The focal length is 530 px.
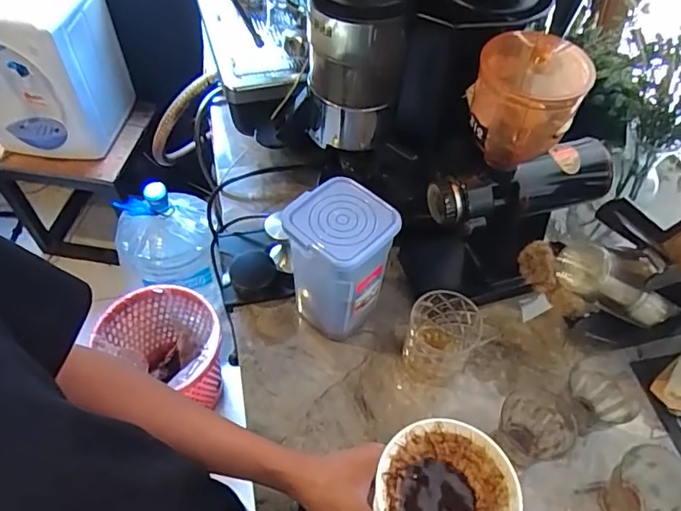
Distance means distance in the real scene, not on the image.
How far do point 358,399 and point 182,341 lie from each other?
0.95 m

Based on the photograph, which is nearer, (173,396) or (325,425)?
(173,396)

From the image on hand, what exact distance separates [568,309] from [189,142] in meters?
0.80

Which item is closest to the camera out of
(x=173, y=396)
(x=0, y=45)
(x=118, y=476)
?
(x=118, y=476)

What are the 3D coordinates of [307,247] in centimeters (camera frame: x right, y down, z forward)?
(-3.5, -0.9, 55.5)

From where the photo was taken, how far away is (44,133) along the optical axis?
1446 millimetres

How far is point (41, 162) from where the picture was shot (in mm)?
1502

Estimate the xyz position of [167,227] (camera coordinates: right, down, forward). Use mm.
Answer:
(-471, -75, 1443)

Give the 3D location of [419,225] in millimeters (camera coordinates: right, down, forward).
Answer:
(119, -45, 801)

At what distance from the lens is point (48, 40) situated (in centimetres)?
117.4

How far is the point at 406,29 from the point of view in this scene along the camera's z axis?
566mm

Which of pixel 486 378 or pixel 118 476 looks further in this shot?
pixel 486 378

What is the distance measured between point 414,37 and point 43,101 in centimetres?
119.5

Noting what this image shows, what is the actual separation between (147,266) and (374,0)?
1.12 metres

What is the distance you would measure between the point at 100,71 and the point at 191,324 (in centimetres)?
73.0

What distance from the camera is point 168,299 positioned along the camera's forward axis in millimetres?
1445

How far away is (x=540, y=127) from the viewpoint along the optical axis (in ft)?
1.66

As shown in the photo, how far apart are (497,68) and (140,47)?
1281 mm

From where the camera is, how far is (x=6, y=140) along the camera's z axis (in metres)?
1.46

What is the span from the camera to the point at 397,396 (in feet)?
2.15

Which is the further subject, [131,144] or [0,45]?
[131,144]

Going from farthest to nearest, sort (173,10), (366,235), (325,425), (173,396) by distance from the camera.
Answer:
(173,10) → (325,425) → (366,235) → (173,396)

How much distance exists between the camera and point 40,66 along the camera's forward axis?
1235 mm
